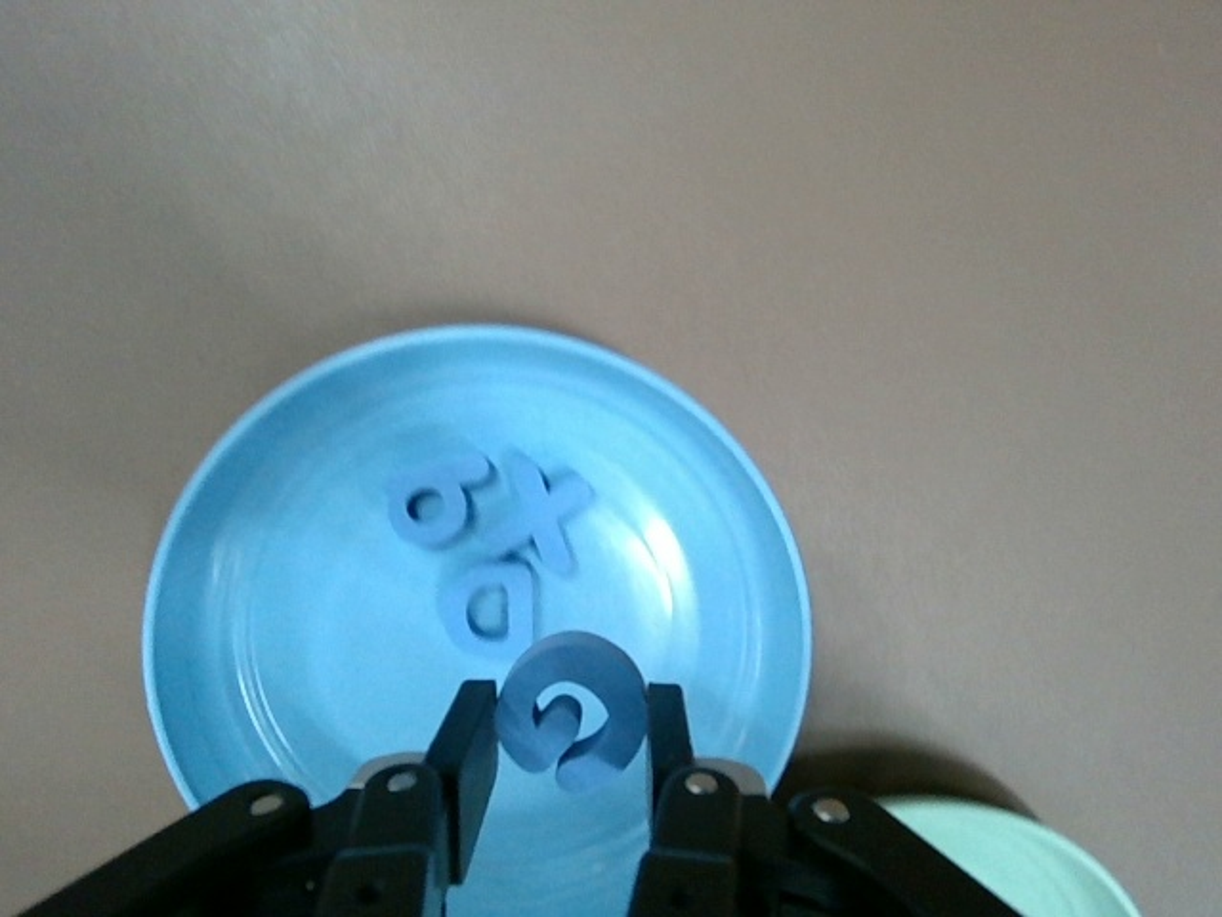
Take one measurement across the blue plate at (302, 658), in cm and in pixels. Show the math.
Physical size ≈ 18.5 cm
Opposite edges: (150, 574), (795, 547)
Size in the image = sqrt((795 - 150)^2 + (574 - 547)^2) = 646 px
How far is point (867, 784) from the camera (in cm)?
26.6
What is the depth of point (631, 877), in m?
0.240
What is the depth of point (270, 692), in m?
0.234
